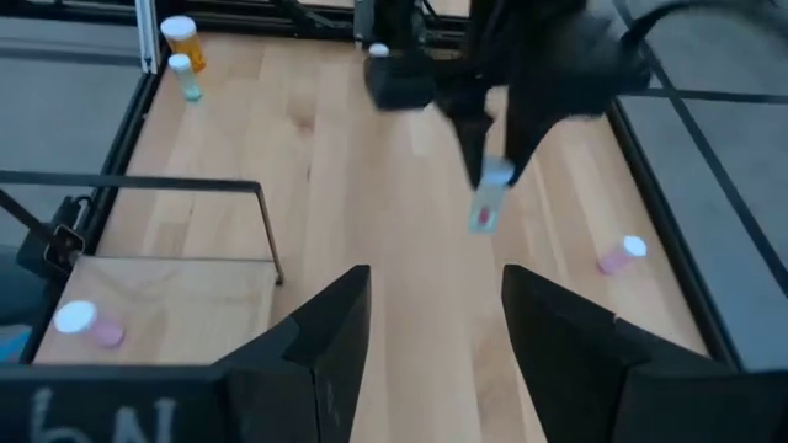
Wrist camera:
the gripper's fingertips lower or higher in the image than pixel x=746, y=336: higher
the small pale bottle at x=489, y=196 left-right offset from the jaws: 64 mm to the right
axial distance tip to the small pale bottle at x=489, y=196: 205 mm
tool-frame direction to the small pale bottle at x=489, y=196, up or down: down
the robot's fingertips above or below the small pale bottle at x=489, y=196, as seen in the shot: below
